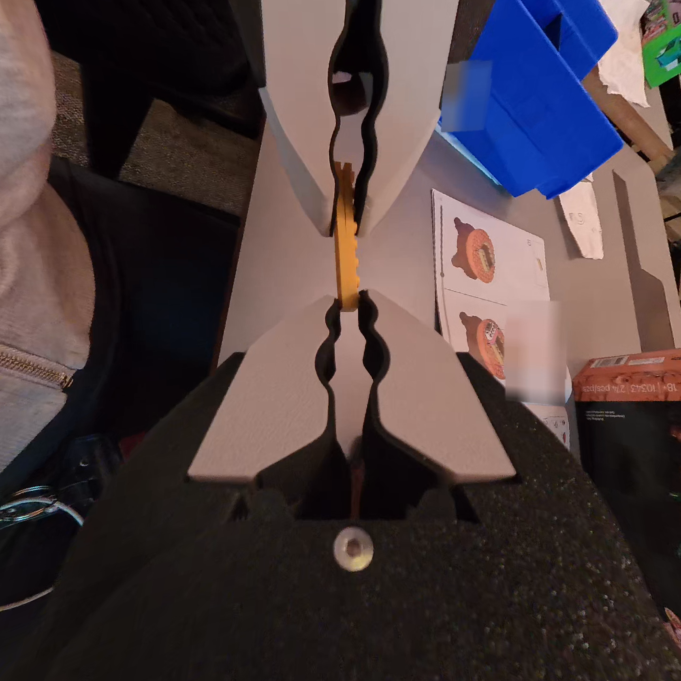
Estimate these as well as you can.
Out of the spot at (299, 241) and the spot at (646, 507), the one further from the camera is the spot at (646, 507).
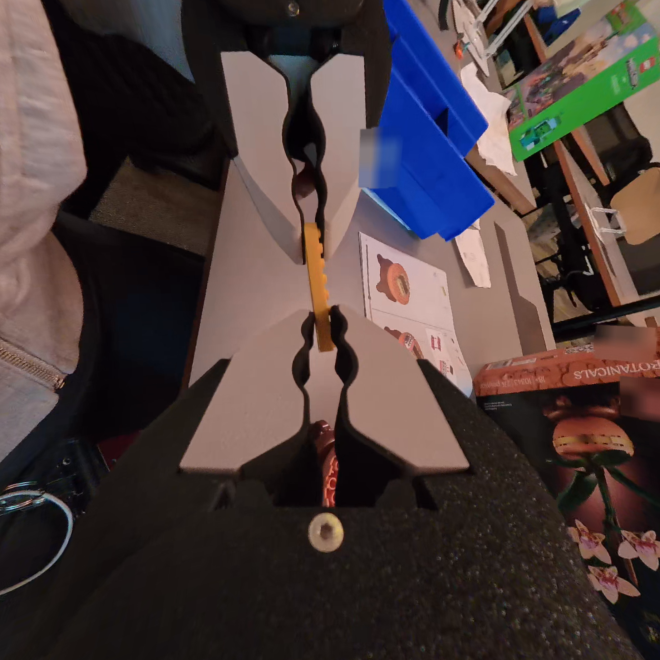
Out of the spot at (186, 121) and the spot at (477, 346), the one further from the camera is the spot at (477, 346).
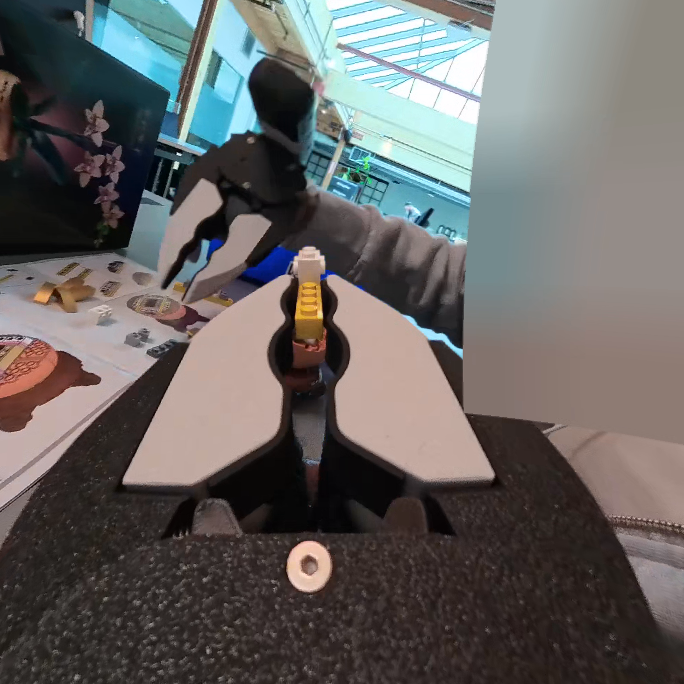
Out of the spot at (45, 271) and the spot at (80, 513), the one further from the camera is the spot at (45, 271).
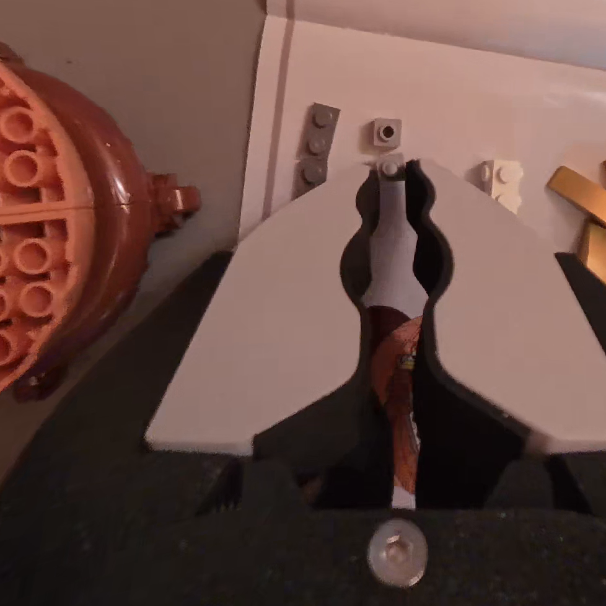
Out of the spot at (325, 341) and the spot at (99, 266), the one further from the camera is the spot at (99, 266).
